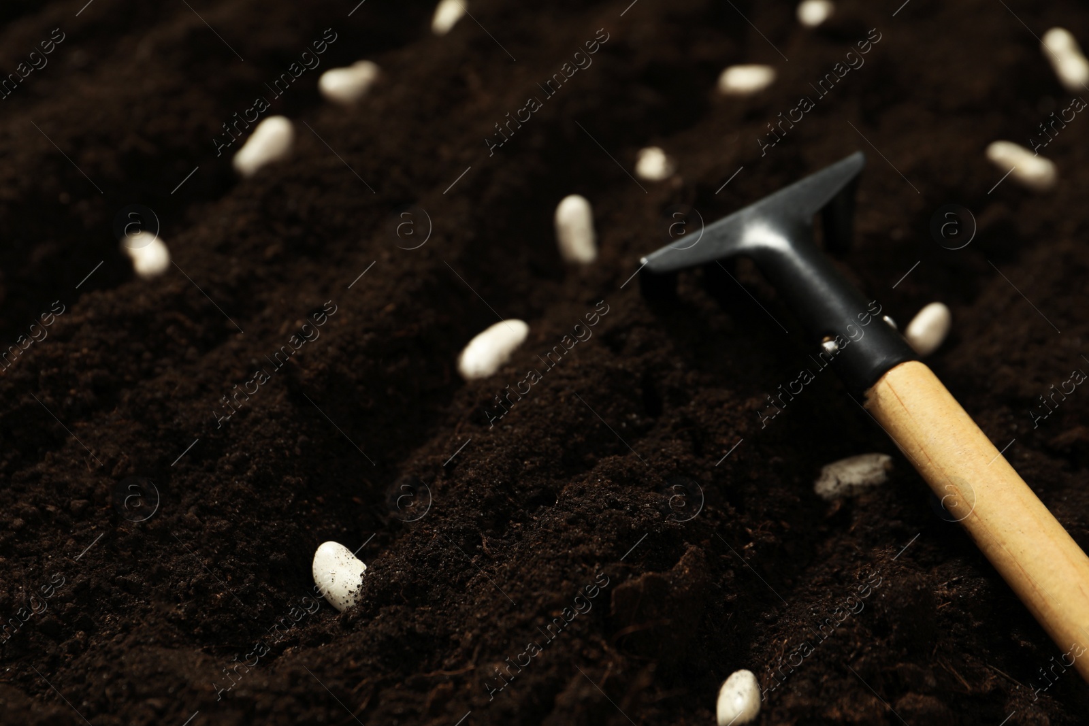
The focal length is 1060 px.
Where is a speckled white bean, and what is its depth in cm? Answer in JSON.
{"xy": [337, 575], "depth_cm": 21.7}
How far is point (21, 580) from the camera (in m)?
0.215
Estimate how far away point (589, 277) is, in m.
0.266
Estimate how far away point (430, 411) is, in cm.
24.9
